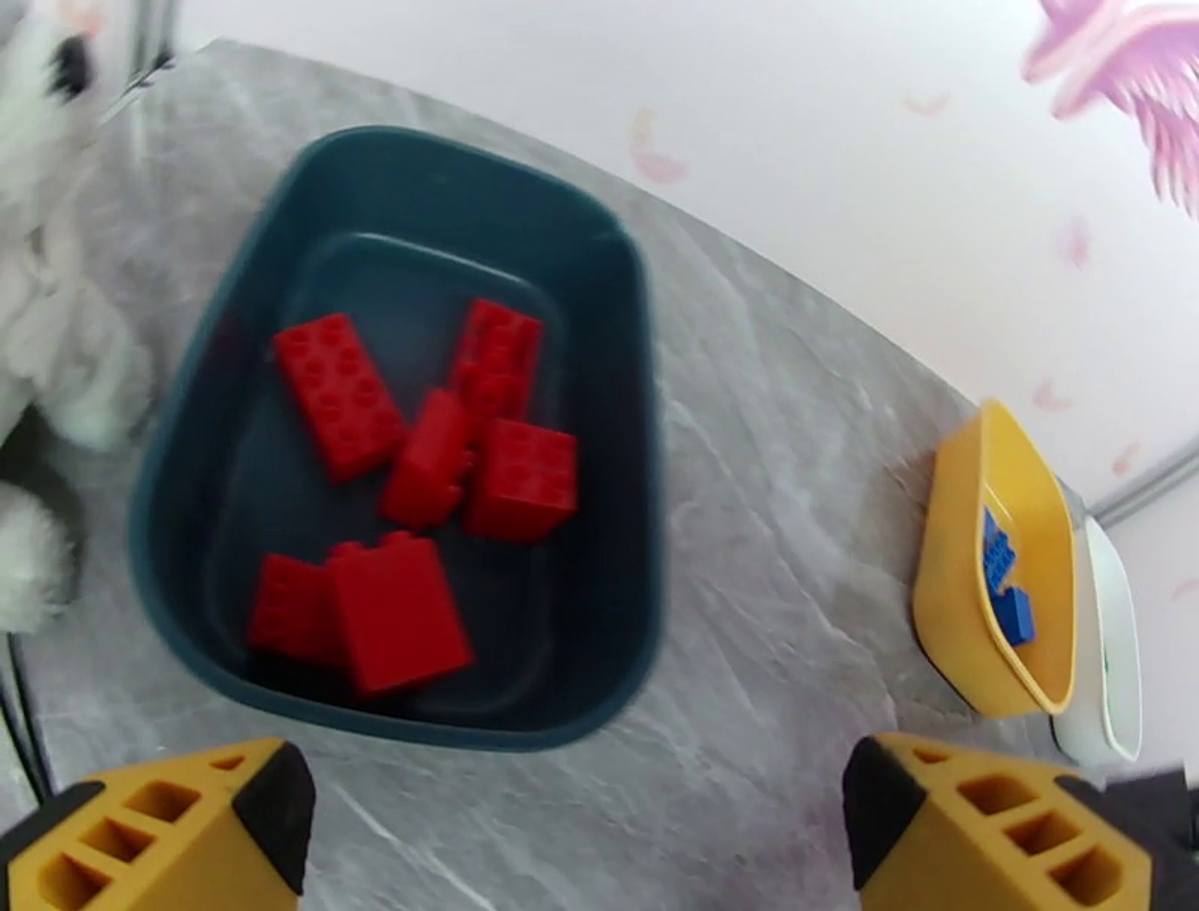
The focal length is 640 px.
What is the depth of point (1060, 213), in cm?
35.6
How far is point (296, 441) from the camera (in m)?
0.230
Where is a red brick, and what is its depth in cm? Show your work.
Location: (522, 477)
Opposite edges: (514, 540), (539, 427)
Size in pixels = √((539 − 514)² + (540 − 427)²) = 116 px
True size ≈ 4.5 cm
Depth = focal length × true size ÷ size in pixels = 640 × 4.5 ÷ 116 = 24.8 cm
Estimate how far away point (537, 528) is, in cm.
24.1
